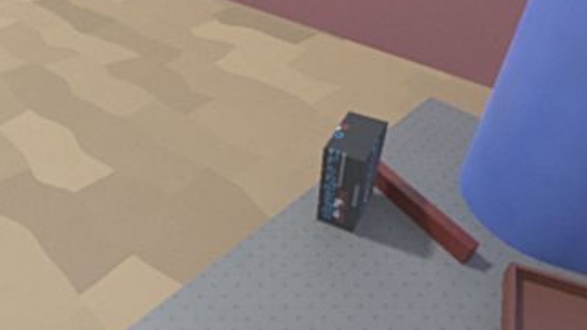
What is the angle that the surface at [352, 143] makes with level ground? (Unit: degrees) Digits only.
0
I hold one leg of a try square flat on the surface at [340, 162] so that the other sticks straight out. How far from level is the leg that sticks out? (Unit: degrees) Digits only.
1
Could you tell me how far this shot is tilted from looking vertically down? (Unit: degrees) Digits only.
48
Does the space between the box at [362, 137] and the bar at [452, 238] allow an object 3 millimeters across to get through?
Yes.
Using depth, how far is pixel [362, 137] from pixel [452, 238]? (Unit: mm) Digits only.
81
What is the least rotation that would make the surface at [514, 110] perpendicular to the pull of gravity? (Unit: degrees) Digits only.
89
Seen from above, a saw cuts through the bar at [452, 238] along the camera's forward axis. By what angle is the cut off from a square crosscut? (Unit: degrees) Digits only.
57
